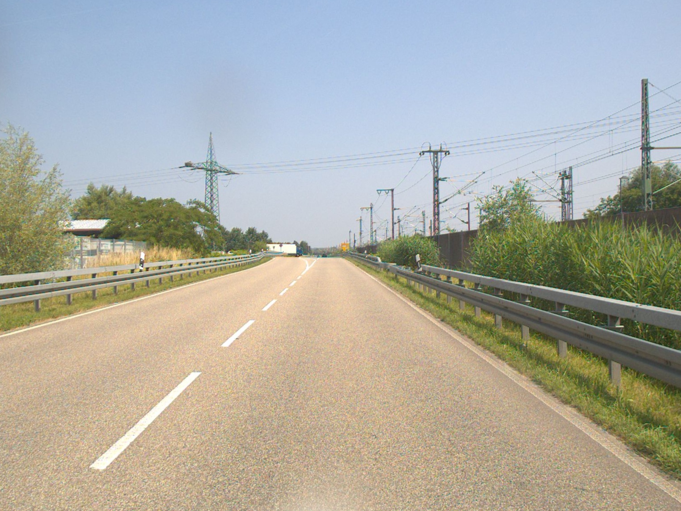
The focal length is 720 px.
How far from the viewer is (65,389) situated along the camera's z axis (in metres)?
7.80

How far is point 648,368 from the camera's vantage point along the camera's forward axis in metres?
6.87

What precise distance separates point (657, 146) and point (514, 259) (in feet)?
139

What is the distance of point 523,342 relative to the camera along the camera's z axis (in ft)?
36.6

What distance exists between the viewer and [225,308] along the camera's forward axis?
17932 mm

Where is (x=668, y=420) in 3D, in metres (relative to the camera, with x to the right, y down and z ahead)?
(2.81, 1.35, 6.18)

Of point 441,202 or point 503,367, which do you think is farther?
point 441,202

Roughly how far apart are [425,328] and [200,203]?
114 ft

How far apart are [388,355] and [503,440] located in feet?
14.8

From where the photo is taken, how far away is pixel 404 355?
404 inches

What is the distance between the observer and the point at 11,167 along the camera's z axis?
19096 mm

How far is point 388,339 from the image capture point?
40.2 ft

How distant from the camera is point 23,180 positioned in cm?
1902

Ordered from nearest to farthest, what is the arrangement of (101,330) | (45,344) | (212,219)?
1. (45,344)
2. (101,330)
3. (212,219)

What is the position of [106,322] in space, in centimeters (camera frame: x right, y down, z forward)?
(-472, 128, 1462)

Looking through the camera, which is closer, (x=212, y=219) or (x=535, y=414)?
(x=535, y=414)

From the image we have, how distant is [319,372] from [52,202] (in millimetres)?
14842

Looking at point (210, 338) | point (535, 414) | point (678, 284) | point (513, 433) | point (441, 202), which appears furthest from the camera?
point (441, 202)

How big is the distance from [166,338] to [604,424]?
25.7 ft

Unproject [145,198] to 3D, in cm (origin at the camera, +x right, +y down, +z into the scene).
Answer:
(-1300, -365, 4826)

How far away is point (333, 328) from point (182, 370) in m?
5.05

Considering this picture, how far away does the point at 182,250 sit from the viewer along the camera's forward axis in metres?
45.2

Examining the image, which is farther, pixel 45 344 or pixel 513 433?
pixel 45 344
